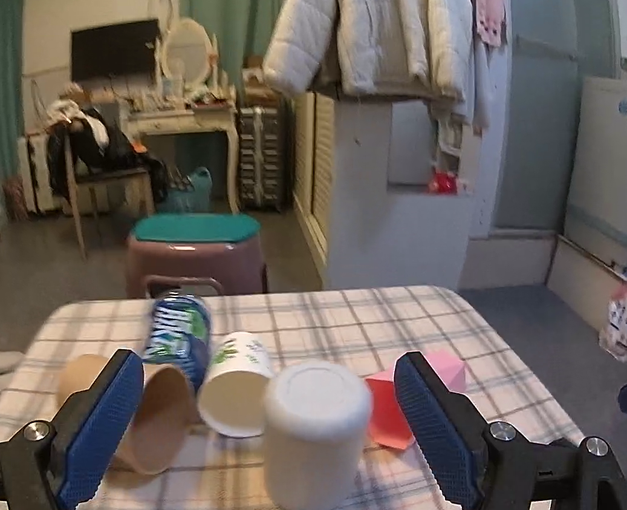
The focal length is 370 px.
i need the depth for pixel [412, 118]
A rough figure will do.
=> The camera is 56 inches from pixel [412, 118].
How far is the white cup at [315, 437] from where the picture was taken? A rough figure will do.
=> About 7 inches.
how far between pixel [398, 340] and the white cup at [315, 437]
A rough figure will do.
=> Approximately 10 inches.
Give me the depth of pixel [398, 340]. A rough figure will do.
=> It's roughly 17 inches from the lens.
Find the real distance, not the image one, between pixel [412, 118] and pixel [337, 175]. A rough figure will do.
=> Best guess: 17 inches.
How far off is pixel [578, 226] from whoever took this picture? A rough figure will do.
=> Its depth is about 57 inches.
